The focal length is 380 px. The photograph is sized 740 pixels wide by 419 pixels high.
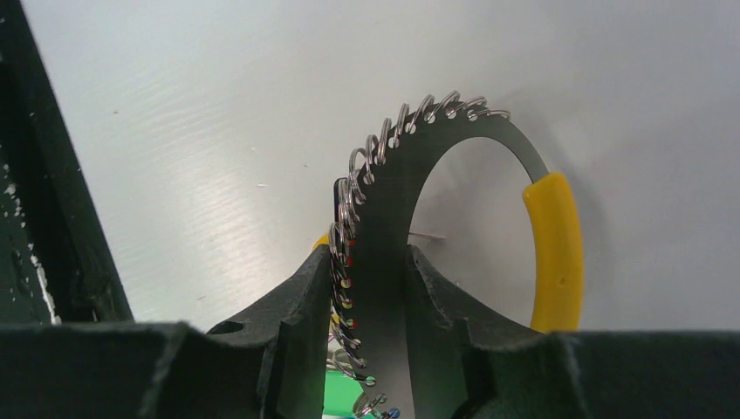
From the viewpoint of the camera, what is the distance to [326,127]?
0.203 meters

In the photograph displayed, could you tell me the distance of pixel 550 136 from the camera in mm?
191

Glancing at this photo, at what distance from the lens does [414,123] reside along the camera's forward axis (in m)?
0.132

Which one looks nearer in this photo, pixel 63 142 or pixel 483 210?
pixel 483 210

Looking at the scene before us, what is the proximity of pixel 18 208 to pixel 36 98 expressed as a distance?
0.072m

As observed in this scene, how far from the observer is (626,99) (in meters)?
0.189

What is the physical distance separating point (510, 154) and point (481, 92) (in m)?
0.037

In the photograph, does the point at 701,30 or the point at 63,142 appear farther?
the point at 63,142

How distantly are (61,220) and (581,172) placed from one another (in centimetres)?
29.6

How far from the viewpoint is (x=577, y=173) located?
0.619 feet

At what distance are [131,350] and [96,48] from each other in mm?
259

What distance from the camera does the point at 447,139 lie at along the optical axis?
0.135 meters

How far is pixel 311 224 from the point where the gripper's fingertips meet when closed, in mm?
60

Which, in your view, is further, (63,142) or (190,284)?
(63,142)

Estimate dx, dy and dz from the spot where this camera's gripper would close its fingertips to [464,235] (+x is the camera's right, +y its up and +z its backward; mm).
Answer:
(48, 4, -42)

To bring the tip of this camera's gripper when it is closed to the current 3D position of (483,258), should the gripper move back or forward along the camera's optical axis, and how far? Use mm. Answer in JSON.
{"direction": "forward", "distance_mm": 40}

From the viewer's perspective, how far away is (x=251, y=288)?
200 mm

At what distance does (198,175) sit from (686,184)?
25.3 centimetres

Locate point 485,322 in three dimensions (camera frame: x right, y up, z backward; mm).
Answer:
(23, -23, -76)

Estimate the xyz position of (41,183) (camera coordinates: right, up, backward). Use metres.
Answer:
(-0.202, 0.016, -0.226)

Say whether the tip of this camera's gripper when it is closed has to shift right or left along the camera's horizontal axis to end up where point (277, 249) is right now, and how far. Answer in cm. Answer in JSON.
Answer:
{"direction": "left", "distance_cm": 4.9}

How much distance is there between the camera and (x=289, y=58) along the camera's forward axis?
20.8cm

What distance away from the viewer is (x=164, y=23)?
8.53 inches

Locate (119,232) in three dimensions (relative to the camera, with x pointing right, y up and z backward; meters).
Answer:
(-0.144, -0.013, -0.210)
